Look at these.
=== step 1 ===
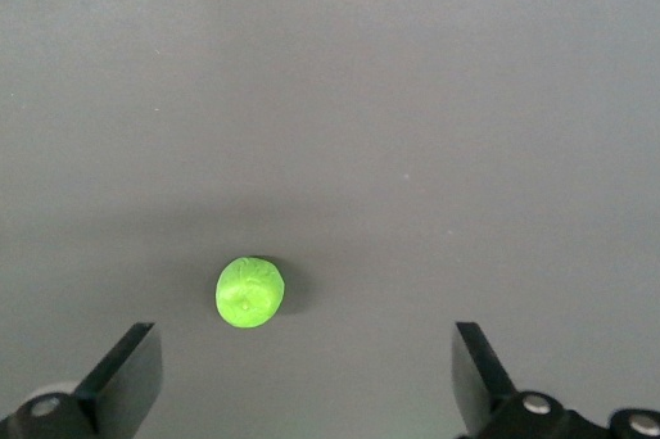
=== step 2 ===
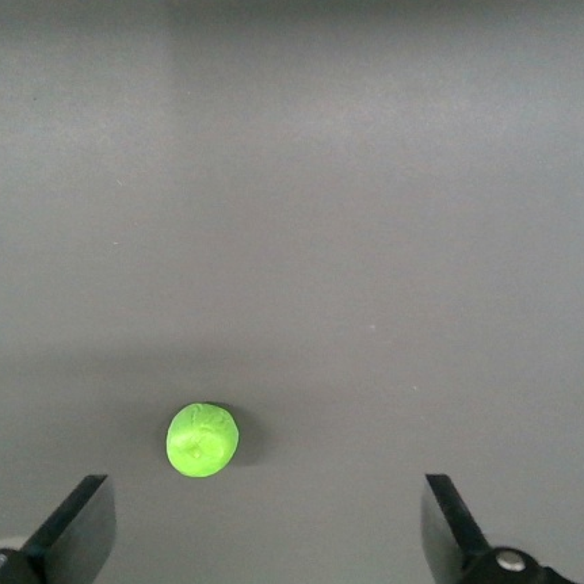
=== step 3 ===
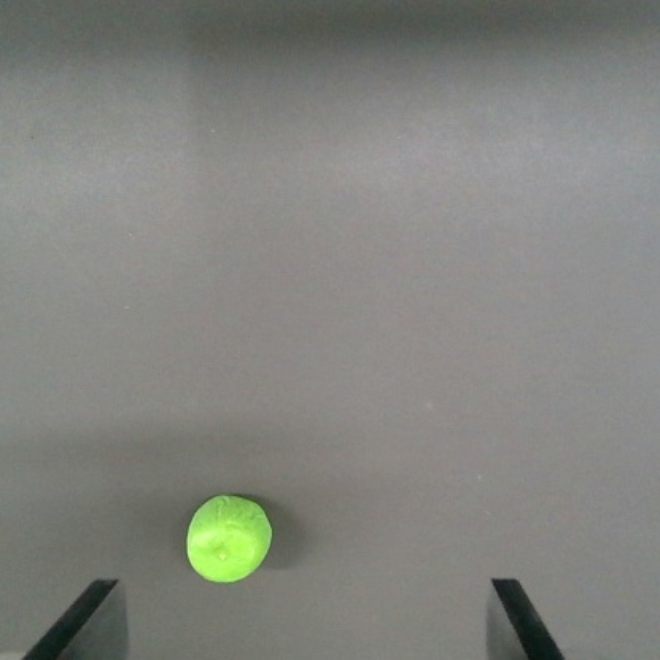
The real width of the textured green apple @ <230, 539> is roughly 8 cm.
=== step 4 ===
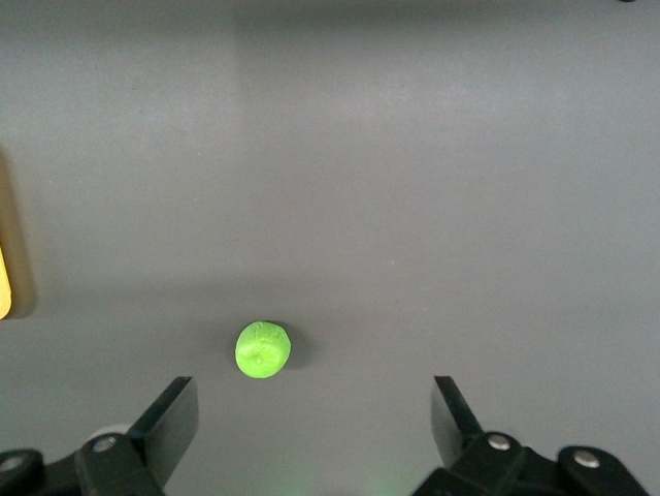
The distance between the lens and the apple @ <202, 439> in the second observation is 54 cm.
